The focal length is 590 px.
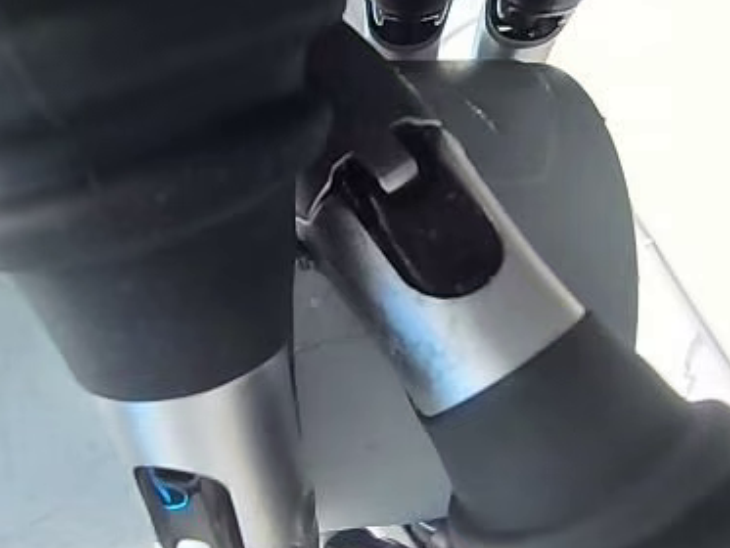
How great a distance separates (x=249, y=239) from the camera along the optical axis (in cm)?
6.1

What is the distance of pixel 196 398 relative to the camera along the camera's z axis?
0.208 feet

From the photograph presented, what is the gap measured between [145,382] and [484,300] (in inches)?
1.61

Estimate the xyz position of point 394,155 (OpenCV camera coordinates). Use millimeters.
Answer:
(3, -14, 76)

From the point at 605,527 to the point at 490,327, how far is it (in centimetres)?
2.9

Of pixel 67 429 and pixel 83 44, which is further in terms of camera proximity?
pixel 67 429

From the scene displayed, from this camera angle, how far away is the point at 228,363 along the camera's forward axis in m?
0.064

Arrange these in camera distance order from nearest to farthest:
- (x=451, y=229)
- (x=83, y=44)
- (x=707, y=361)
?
(x=83, y=44) < (x=451, y=229) < (x=707, y=361)

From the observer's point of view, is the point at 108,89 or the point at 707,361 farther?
the point at 707,361

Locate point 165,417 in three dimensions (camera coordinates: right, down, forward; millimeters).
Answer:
(-22, 16, 63)

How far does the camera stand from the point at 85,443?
0.267 feet

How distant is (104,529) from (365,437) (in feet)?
0.151

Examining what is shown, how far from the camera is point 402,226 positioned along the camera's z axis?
2.87 inches

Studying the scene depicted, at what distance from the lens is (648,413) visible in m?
0.078

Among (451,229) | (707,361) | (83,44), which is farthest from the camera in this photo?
(707,361)

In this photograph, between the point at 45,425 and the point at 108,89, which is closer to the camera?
the point at 108,89

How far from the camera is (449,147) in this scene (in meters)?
0.079

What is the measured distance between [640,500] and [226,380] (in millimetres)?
53

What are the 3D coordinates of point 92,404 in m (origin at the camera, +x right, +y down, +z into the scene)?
(-0.040, 0.019, 0.081)

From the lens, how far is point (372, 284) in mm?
74

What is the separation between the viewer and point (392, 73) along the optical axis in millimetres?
85

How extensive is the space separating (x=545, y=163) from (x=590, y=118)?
14mm

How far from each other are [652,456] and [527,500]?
1.6 centimetres
